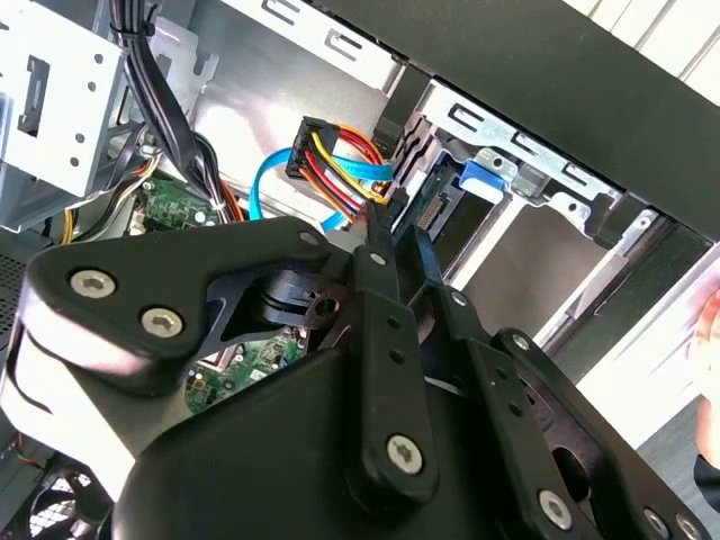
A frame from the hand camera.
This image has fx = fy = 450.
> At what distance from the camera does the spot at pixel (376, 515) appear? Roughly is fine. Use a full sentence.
The z-distance from the camera to the spot at pixel (376, 515) is 0.06 m.
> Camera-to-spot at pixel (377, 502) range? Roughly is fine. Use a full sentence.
The spot at pixel (377, 502) has a depth from the camera of 0.06 m.
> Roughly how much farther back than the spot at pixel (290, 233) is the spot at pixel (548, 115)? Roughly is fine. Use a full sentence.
With the spot at pixel (290, 233) set to zero depth, the spot at pixel (548, 115) sits at 0.04 m.
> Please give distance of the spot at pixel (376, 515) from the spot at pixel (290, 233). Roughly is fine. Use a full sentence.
A straight line from the spot at pixel (376, 515) to the spot at pixel (290, 233) would be 0.07 m long.
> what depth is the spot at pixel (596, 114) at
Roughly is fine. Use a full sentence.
From where the picture was taken, the spot at pixel (596, 114) is about 0.15 m away.
